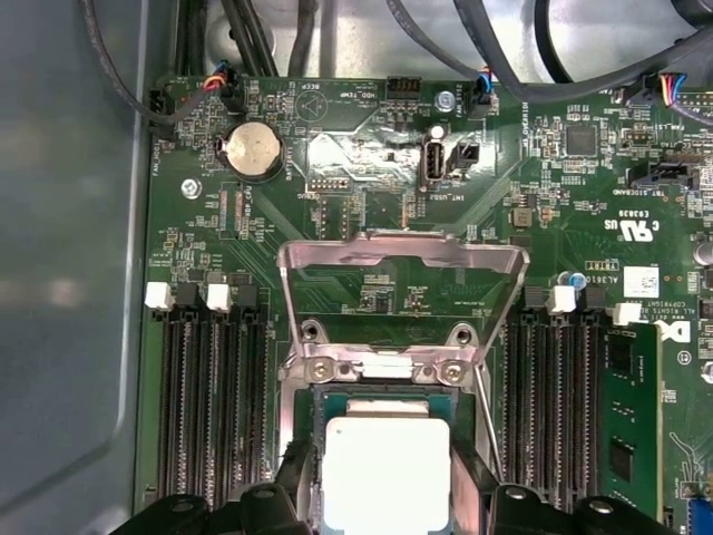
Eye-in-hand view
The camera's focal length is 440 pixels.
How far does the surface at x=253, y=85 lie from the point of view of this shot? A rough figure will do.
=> It's roughly 7 in from the lens.
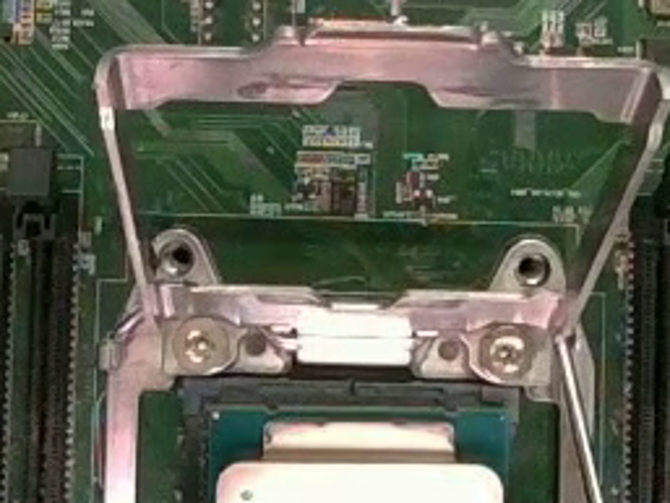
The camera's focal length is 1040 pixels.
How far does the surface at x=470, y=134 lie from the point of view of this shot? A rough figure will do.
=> It's roughly 6 in from the lens.
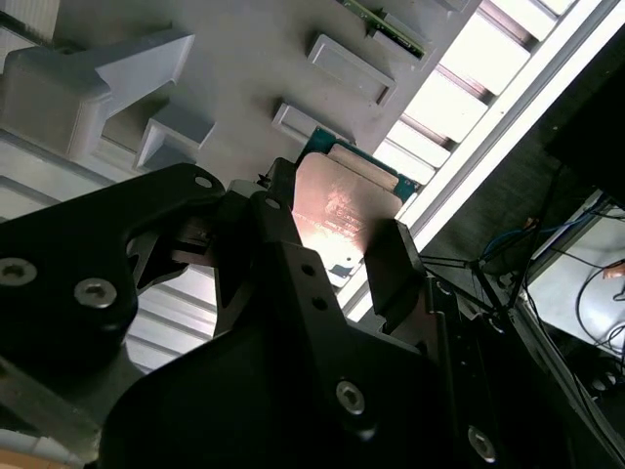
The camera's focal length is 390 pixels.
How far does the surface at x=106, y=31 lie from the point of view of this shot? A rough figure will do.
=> It's roughly 9 in from the lens.
